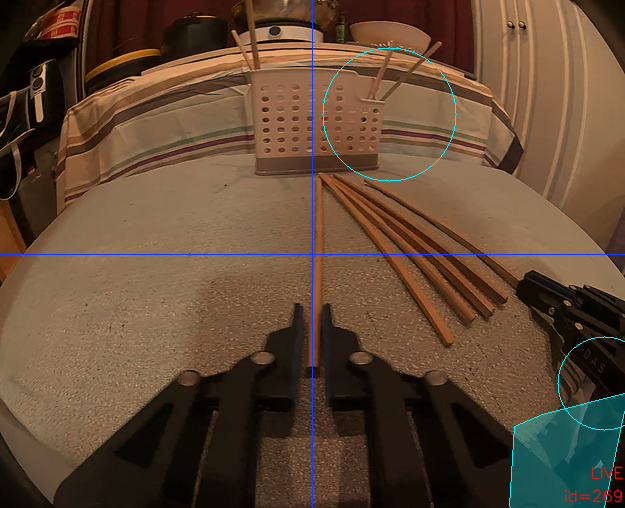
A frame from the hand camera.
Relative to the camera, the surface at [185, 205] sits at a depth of 24.4 centimetres.
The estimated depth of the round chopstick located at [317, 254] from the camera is 17.2 centimetres.
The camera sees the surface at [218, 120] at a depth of 43.8 centimetres.
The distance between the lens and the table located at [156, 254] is 17.4 centimetres.
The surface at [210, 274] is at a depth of 15.8 centimetres.
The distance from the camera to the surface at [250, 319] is 13.0 centimetres.
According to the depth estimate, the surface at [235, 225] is 20.8 centimetres from the camera.
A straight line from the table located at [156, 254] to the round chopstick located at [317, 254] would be 13.6 centimetres long.
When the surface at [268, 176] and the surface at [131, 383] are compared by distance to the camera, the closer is the surface at [131, 383].
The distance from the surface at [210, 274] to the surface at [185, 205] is 13.2 centimetres.
